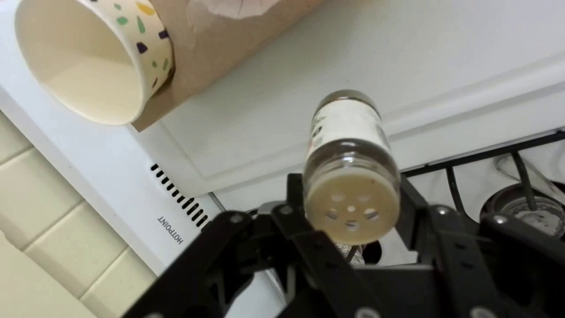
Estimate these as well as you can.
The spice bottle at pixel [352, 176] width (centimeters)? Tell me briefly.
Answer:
About 4.2 centimeters, judging by the image.
